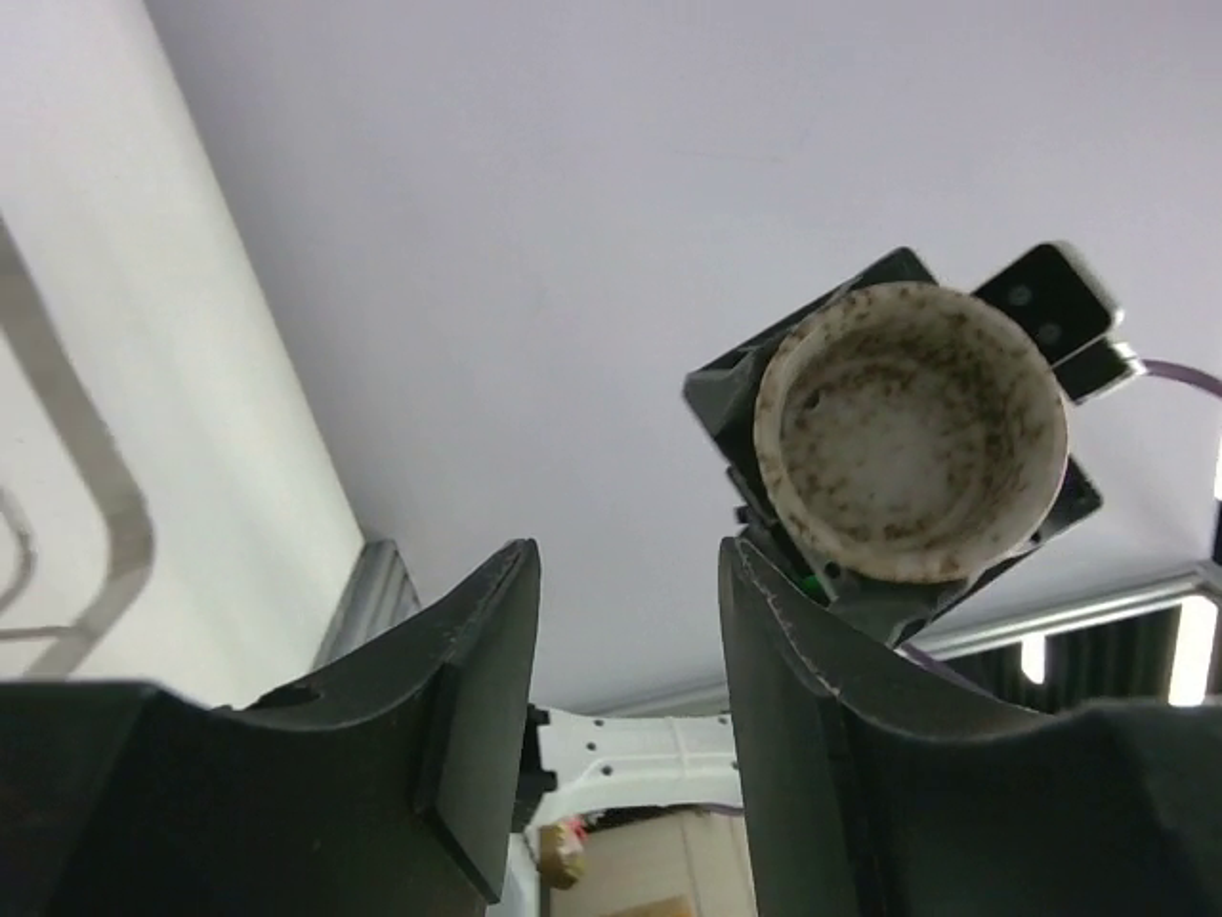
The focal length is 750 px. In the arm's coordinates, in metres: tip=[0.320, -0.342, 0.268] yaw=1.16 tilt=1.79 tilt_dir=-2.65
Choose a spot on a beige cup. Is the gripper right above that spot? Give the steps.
Beige cup: at (913, 440)
Going straight down, the gripper lands: left of the picture
Error right in the picture ≈ -0.004 m
Error up in the picture ≈ 0.053 m
Picture right, in the arm's axes = (cos(yaw), sin(yaw)) = (cos(1.16), sin(1.16)) = (0.399, 0.917)
Picture up, in the arm's axes = (-sin(yaw), cos(yaw)) = (-0.917, 0.399)
Move = error right × picture right + error up × picture up = -0.004 × (0.399, 0.917) + 0.053 × (-0.917, 0.399) = (-0.050, 0.017) m
New position = tip + move = (0.320, -0.342) + (-0.050, 0.017) = (0.270, -0.325) m
Length of the move = √((-0.050)² + 0.017²) = 0.053 m
Lined up (within 0.02 m)? 0.053 ≥ 0.02, so no
